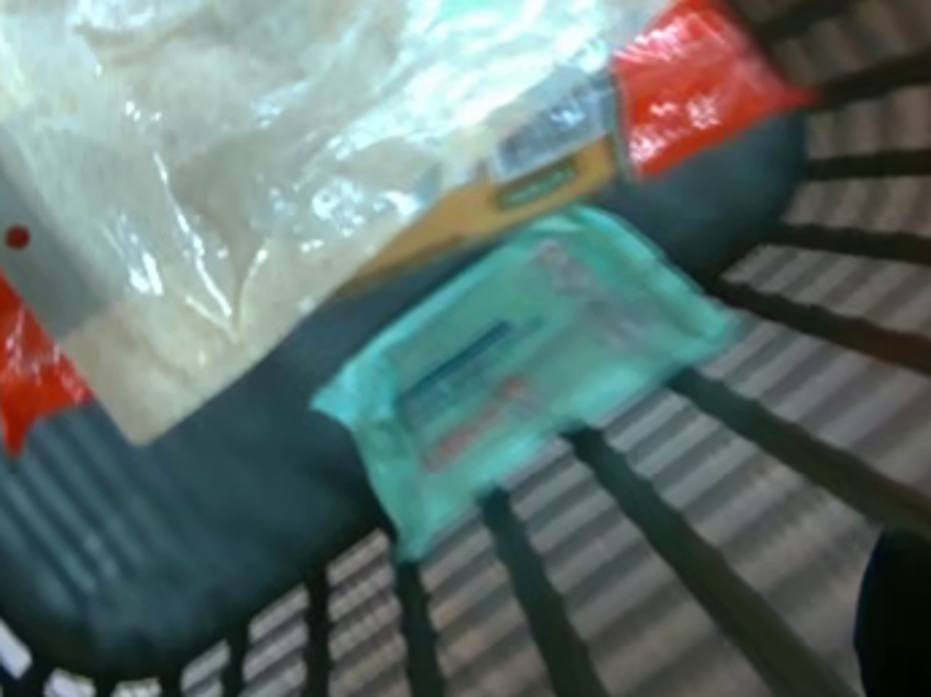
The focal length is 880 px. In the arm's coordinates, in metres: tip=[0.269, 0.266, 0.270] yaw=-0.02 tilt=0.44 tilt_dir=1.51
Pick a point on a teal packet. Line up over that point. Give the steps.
Teal packet: at (574, 321)
Where the gripper would land: (366, 349)
Offset right in the picture ≈ 0.072 m
Offset up in the picture ≈ 0.013 m
Picture right, in the arm's axes = (cos(yaw), sin(yaw)) = (cos(-0.02), sin(-0.02)) = (1.000, -0.020)
Picture up, in the arm's axes = (-sin(yaw), cos(yaw)) = (0.020, 1.000)
Move = offset right × picture right + offset up × picture up = 0.072 × (1.000, -0.020) + 0.013 × (0.020, 1.000) = (0.072, 0.012) m
Goal = tip + move = (0.269, 0.266) + (0.072, 0.012) = (0.341, 0.278) m
Distance to move = √(0.072² + 0.012²) = 0.073 m
Lined up already (within 0.02 m)? 0.073 ≥ 0.02, so no
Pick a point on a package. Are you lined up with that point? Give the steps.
Package: at (203, 84)
Where the gripper would land: (366, 349)
Offset right in the picture ≈ -0.054 m
Offset up in the picture ≈ 0.089 m
Picture right, in the arm's axes = (cos(yaw), sin(yaw)) = (cos(-0.02), sin(-0.02)) = (1.000, -0.020)
Picture up, in the arm's axes = (-sin(yaw), cos(yaw)) = (0.020, 1.000)
Move = offset right × picture right + offset up × picture up = -0.054 × (1.000, -0.020) + 0.089 × (0.020, 1.000) = (-0.052, 0.090) m
Goal = tip + move = (0.269, 0.266) + (-0.052, 0.090) = (0.217, 0.356) m
Distance to move = √((-0.052)² + 0.090²) = 0.104 m
Lined up (within 0.02 m)? 0.104 ≥ 0.02, so no
